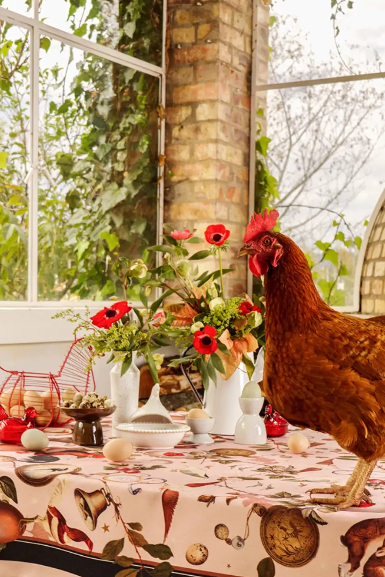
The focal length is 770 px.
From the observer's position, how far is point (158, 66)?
4.76 m

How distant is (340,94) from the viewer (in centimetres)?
461

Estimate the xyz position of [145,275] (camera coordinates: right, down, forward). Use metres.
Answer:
(-0.14, -0.04, 2.28)

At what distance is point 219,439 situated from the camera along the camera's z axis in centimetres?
211

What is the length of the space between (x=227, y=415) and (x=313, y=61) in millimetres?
3134

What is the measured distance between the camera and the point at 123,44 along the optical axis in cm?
450

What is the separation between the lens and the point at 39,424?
88.1 inches

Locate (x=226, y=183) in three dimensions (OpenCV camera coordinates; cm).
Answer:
(21, -65, 471)

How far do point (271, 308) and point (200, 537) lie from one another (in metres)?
0.46

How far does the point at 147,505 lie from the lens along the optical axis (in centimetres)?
151

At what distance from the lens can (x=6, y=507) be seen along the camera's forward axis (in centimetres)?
169

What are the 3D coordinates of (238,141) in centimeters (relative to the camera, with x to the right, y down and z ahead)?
(29, -92, 482)

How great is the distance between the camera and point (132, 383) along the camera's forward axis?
7.19 feet

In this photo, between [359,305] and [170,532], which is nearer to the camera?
[170,532]

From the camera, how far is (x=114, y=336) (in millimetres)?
2123

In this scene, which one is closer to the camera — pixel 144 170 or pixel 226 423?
pixel 226 423

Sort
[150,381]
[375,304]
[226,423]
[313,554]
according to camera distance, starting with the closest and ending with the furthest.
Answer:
[313,554]
[226,423]
[150,381]
[375,304]

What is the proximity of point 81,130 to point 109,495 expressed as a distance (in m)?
2.92

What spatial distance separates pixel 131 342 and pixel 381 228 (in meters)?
2.60

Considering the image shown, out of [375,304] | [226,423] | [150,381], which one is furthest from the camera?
[375,304]

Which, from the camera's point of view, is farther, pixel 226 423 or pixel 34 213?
pixel 34 213

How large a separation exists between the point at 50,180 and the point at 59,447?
219 centimetres

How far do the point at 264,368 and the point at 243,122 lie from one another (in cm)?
355
